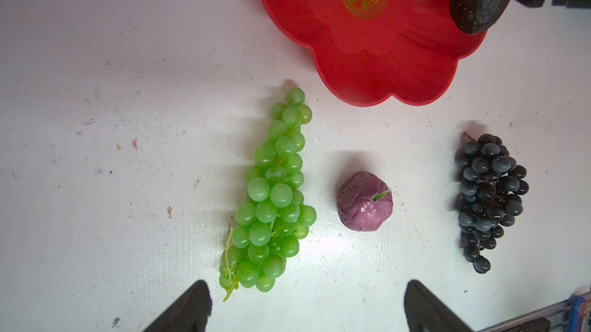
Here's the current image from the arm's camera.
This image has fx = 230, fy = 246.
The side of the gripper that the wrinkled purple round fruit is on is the right.
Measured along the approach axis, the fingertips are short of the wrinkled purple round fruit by 12 centimeters.
